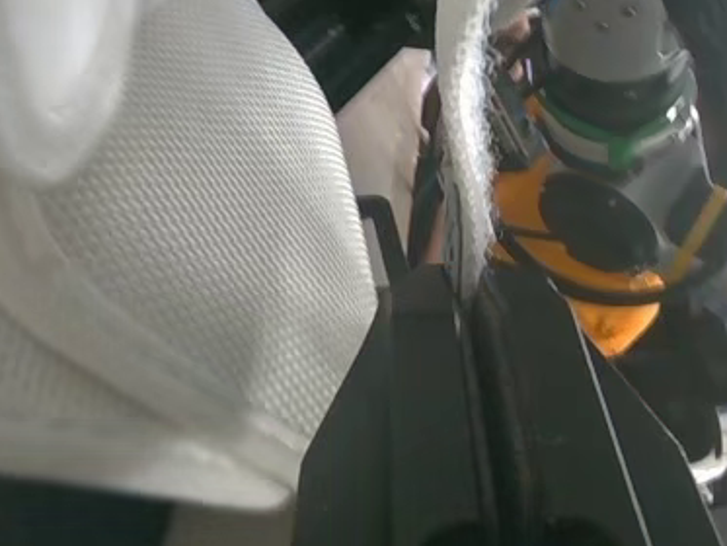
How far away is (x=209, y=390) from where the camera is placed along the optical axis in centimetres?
9.0

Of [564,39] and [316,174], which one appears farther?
[564,39]

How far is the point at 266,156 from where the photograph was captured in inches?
4.55

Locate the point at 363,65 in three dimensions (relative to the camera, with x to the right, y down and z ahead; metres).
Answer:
(0.000, -0.046, 0.171)

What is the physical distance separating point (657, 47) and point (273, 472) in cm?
22.2

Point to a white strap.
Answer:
[466, 12]

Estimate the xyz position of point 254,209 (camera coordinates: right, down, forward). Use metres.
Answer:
(-0.015, -0.009, 0.107)

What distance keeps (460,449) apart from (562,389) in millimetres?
11

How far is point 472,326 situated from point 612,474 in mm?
22

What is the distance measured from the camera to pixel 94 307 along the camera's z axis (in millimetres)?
79

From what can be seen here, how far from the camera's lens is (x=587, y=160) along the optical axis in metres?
0.33

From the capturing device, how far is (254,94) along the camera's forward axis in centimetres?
12.0

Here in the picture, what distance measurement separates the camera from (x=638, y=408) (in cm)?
6.7

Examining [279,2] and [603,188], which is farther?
[603,188]

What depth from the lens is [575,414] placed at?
0.205 ft

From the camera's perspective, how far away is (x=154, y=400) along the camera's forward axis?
85 mm

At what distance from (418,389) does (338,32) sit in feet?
0.37

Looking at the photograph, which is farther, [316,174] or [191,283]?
[316,174]
